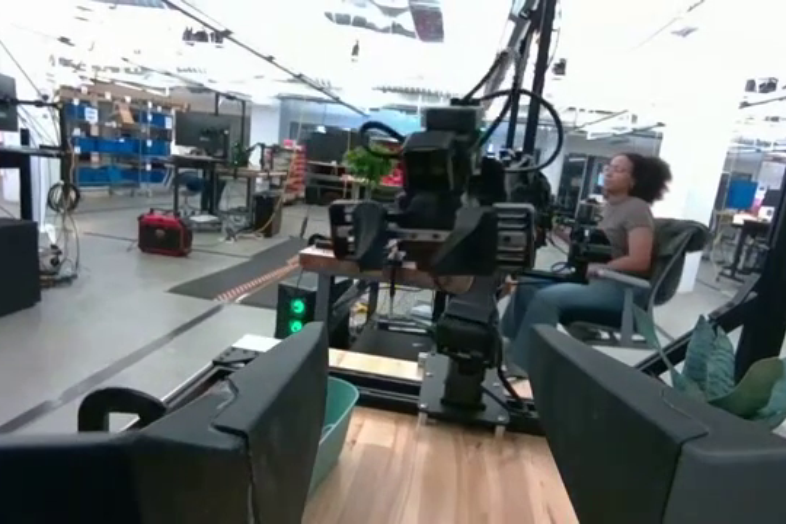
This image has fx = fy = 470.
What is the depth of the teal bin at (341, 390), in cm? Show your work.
True span ~ 10.4 cm
Opposite edges: (328, 475), (344, 381)
Apparent span = sqrt((344 - 328)**2 + (475 - 381)**2) = 95 px
Depth = focal length * true span / apparent span = 470 * 10.4 / 95 = 51.5 cm
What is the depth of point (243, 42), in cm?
500.3
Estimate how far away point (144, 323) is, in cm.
291.9
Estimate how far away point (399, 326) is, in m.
2.558
